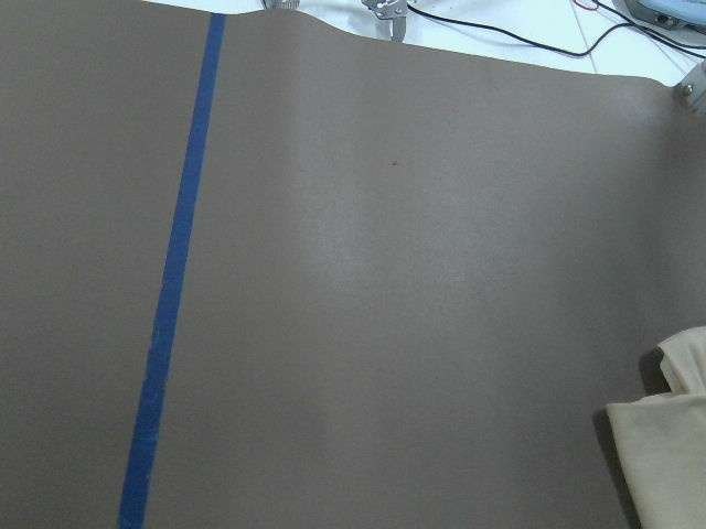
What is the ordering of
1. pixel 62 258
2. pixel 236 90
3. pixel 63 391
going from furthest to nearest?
pixel 236 90 > pixel 62 258 > pixel 63 391

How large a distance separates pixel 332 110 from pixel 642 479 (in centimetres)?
27.3

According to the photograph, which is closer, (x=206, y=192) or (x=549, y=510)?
(x=549, y=510)

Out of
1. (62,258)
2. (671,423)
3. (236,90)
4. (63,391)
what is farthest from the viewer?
(236,90)

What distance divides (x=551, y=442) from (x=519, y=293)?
82 millimetres

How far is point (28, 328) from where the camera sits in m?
0.231

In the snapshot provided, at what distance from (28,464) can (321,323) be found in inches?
5.41

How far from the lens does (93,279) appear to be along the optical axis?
0.813 ft

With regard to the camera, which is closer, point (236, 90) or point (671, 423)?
point (671, 423)

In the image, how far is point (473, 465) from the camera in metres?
0.243

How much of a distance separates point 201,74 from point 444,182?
16.8 cm

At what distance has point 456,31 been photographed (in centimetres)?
57.9

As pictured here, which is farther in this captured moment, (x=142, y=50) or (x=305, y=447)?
(x=142, y=50)

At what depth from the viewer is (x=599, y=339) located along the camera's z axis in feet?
0.955

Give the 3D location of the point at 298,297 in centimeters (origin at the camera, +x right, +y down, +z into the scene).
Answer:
(-2.9, 1.5, 26.5)

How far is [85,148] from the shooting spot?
0.282 meters

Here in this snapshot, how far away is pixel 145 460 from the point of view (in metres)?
0.215

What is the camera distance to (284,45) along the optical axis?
0.352 meters

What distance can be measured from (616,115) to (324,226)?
0.256 m

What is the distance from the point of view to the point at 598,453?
0.847 feet

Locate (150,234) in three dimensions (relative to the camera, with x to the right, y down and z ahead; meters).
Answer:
(-0.105, -0.017, 0.265)

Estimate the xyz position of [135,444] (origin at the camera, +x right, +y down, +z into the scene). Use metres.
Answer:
(-0.093, 0.075, 0.217)

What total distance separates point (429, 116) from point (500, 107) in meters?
0.058
